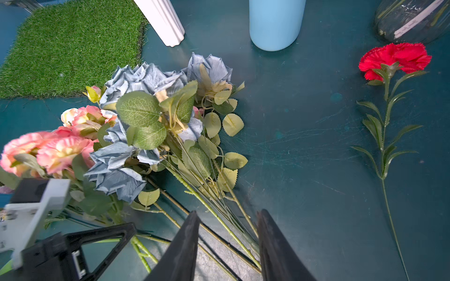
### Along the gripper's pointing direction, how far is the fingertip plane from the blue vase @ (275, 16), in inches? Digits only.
9.7

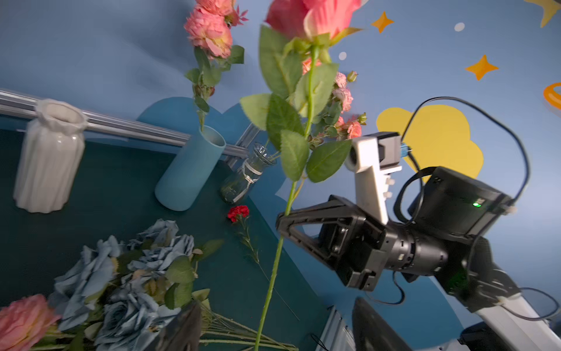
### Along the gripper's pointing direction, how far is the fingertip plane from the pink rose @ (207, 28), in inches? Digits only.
12.4

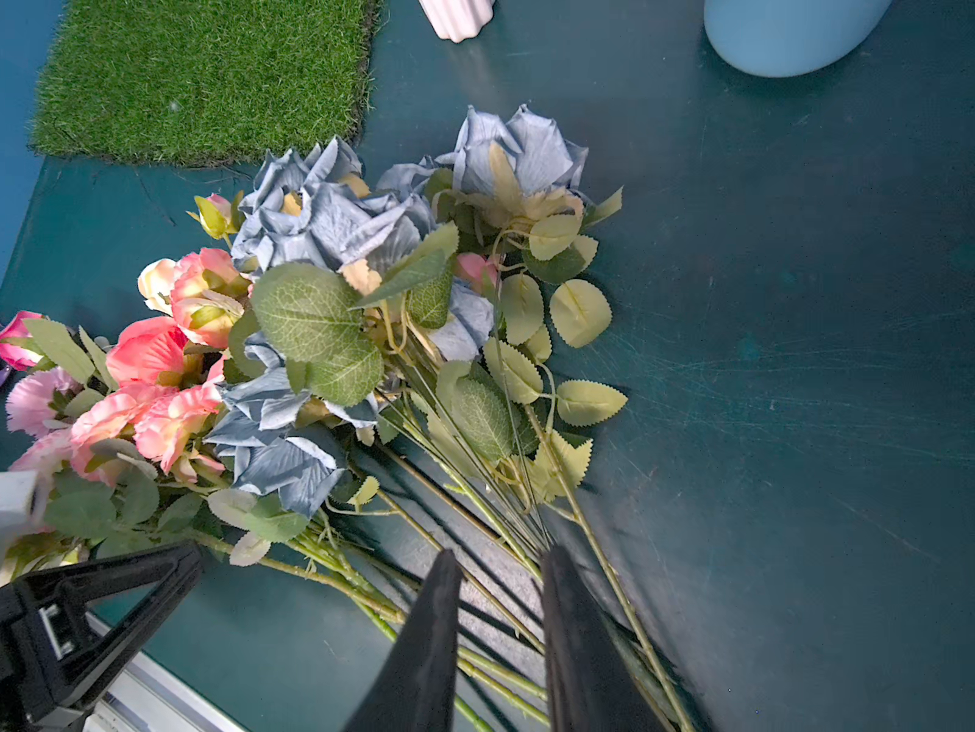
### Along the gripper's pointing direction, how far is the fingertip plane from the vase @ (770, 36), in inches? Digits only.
8.8

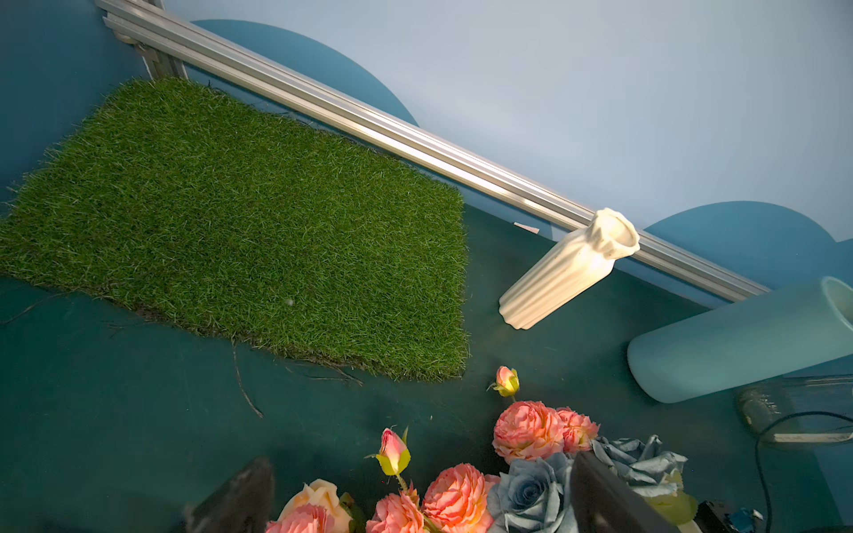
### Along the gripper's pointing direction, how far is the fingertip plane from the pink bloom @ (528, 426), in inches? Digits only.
5.6

